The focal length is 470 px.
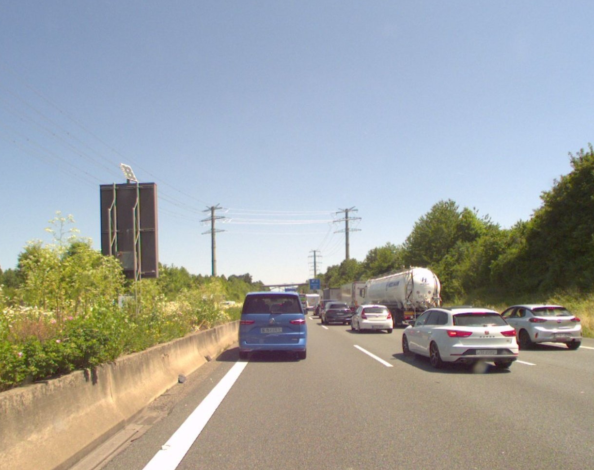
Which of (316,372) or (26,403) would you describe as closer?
(26,403)

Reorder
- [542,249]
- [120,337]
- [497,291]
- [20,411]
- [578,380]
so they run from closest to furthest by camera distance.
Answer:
[20,411]
[120,337]
[578,380]
[542,249]
[497,291]

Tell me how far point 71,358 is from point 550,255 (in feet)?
134

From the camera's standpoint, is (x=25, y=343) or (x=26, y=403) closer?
(x=26, y=403)

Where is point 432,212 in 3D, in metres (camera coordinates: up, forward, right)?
(2.94, 70.09, 19.49)

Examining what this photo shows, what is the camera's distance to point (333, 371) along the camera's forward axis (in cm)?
1028

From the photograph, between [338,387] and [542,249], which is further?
[542,249]

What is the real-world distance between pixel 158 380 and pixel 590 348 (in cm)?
1381

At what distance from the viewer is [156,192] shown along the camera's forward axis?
10672 millimetres

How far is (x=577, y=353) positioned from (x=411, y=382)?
305 inches

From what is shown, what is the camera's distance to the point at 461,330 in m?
10.2

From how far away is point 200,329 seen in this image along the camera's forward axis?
42.0ft

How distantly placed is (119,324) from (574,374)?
8.92 metres

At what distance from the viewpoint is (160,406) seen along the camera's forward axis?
6.89 m

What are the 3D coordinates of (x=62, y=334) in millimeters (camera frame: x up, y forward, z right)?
(-1065, 4867, -2541)

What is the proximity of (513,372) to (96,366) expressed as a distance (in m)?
8.66

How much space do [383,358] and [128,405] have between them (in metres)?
7.99

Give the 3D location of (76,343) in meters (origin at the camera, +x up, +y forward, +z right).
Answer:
(-1.19, 5.00, -2.46)

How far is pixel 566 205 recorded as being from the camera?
36136 mm

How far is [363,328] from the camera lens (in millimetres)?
24008

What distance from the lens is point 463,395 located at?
7528 mm

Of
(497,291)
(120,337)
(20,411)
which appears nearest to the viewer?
(20,411)

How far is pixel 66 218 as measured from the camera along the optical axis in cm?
564
